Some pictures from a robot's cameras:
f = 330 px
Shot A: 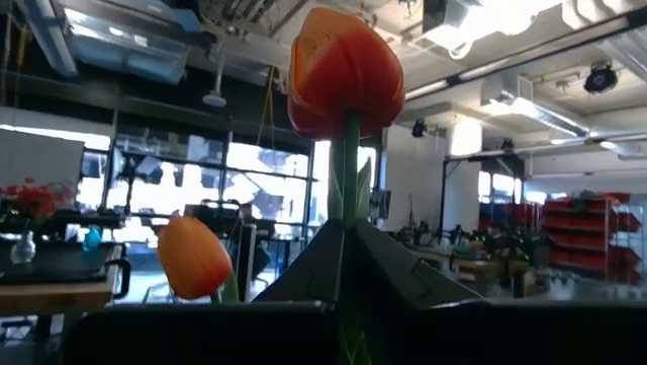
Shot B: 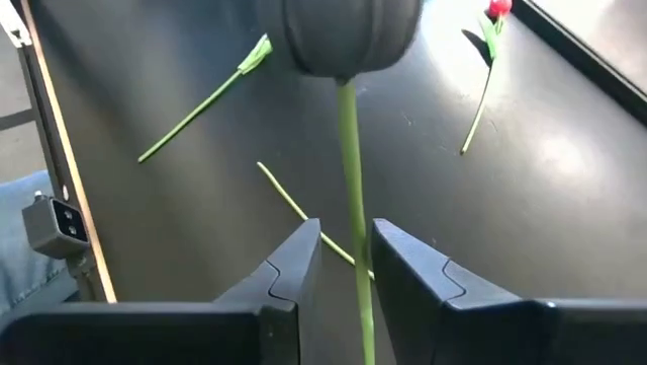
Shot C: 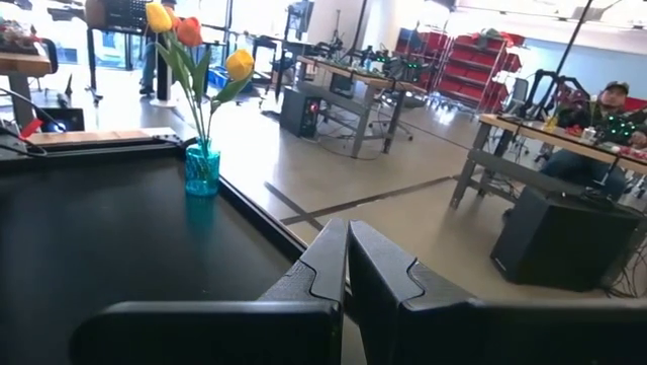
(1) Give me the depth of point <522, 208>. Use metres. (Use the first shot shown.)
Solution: 4.8
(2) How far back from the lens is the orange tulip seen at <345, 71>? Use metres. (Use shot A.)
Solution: 0.1
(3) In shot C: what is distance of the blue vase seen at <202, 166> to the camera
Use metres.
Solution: 0.6
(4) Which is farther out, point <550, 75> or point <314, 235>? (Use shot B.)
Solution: point <550, 75>
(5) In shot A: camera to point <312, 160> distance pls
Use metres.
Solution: 4.8
